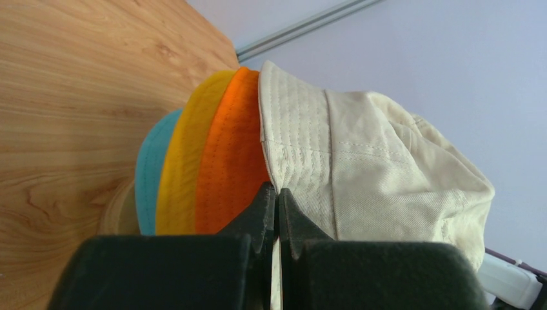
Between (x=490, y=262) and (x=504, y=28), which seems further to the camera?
(x=504, y=28)

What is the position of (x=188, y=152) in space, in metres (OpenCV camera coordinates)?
(-0.046, -0.003, 0.143)

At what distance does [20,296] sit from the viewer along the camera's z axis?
163 millimetres

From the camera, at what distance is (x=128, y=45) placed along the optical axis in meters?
0.333

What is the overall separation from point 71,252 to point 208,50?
47.5cm

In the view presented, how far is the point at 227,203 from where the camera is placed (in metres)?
0.137

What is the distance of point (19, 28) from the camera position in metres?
0.213

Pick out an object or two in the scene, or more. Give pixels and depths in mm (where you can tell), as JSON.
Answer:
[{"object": "orange hat", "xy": [233, 162], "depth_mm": 140}, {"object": "yellow hat", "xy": [183, 175], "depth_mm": 140}, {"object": "teal hat", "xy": [149, 181]}]

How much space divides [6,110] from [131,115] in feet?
0.387

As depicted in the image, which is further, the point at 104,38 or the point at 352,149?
the point at 104,38

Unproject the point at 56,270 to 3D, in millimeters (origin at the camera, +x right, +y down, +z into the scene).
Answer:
(-148, 75, 184)

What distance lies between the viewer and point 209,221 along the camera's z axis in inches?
5.33

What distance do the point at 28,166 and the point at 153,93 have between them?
7.26 inches

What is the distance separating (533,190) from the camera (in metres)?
0.689

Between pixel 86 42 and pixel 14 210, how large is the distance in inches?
6.99

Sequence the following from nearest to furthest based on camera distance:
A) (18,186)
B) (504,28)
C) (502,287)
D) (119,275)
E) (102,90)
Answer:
(119,275)
(18,186)
(102,90)
(502,287)
(504,28)

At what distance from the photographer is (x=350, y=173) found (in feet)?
0.500

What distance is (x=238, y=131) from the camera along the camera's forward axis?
0.474 feet
